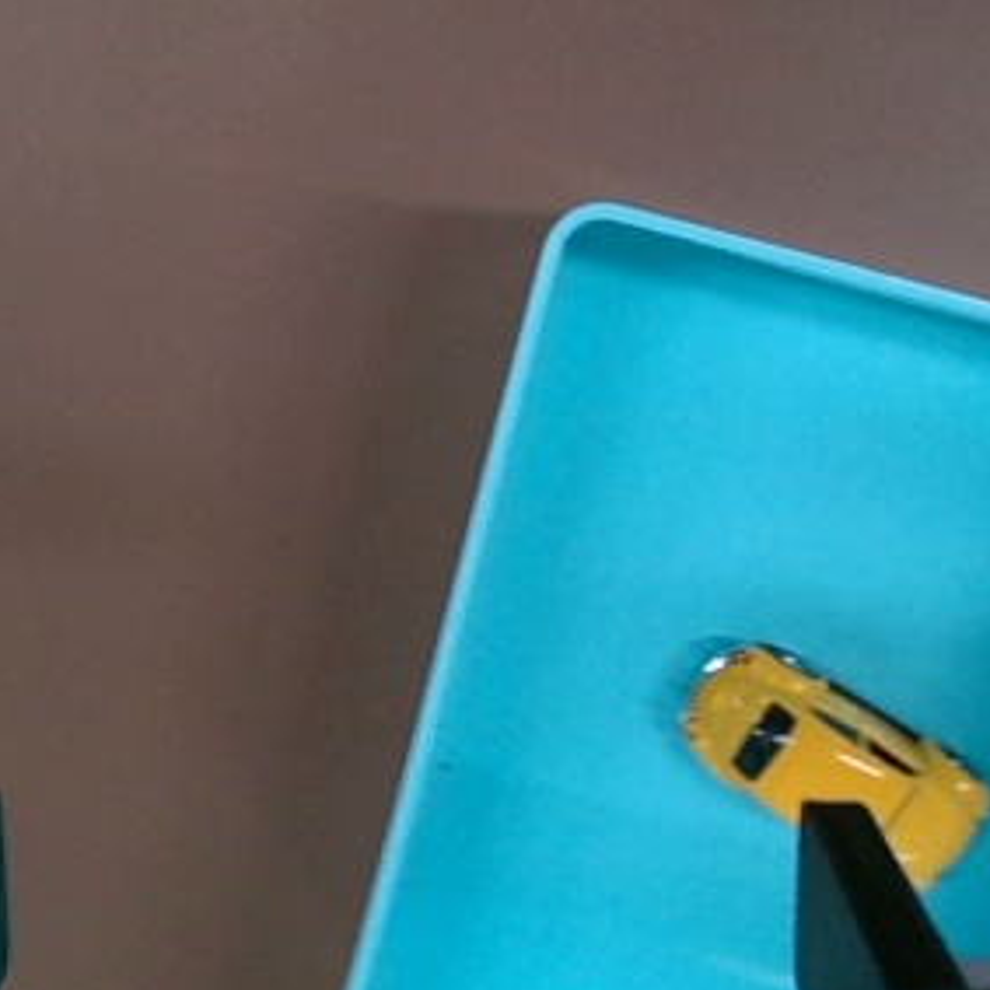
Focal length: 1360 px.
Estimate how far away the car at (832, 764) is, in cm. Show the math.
Actual size ≈ 10.3 cm
Edges: (697, 685), (969, 845)
Apparent size = √((969 - 697)² + (845 - 685)²) = 316 px
Depth = focal length × actual size / apparent size = 1360 × 10.3 / 316 = 44.3 cm
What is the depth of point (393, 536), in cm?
46.5
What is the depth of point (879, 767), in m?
0.44
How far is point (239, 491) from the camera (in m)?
0.46
